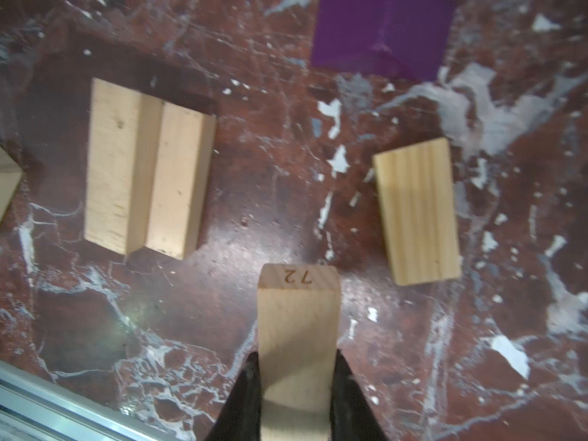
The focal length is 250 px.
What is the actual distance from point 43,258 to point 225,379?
0.154m

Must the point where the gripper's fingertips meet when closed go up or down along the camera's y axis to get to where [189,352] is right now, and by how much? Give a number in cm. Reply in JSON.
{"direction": "down", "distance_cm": 3.5}

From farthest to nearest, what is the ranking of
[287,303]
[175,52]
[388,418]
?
[388,418] → [175,52] → [287,303]

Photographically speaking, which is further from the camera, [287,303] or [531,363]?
[531,363]

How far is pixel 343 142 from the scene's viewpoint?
0.413 ft

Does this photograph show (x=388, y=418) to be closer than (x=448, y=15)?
No

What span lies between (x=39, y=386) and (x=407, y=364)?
296 millimetres

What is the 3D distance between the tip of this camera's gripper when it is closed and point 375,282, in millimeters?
67

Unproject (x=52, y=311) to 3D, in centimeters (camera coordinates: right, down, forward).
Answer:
(-18.5, 6.5, 18.8)

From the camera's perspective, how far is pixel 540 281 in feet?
0.405

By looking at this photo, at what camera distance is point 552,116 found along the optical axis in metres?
0.109

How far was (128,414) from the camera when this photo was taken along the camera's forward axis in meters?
0.197

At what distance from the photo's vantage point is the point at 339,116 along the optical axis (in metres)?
0.124

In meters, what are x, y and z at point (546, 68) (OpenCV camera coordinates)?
(0.106, -0.060, 0.105)

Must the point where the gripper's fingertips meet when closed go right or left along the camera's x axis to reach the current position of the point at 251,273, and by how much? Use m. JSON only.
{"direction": "left", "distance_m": 0.024}

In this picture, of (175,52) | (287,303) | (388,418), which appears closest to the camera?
(287,303)

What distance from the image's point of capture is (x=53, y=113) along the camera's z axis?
151 mm

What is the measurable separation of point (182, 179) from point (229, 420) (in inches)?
4.07

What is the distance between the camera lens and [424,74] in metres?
0.107

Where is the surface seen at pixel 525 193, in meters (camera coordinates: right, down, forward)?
(0.108, -0.012, 0.117)

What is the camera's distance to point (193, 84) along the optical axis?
0.435 feet

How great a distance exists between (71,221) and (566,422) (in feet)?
1.045

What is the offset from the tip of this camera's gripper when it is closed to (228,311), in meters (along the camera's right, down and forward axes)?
(-0.040, 0.004, 0.065)

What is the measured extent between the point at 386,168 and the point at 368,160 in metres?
0.016

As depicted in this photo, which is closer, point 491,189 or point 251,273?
point 491,189

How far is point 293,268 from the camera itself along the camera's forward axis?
8.3 centimetres

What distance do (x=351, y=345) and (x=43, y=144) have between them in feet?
0.742
